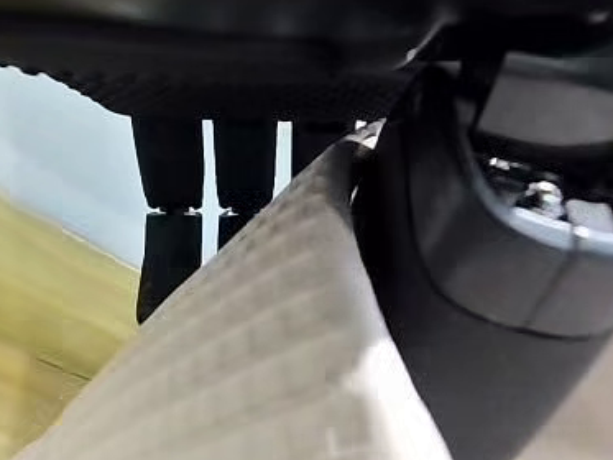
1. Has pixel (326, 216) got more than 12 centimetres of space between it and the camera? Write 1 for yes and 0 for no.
0
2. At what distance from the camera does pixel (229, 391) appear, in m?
0.063 metres
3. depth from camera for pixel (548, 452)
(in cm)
13.7 centimetres
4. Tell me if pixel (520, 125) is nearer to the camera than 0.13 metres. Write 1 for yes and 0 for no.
1
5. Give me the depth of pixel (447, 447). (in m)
0.074 metres
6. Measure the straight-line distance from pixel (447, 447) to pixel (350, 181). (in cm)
4.1 centimetres
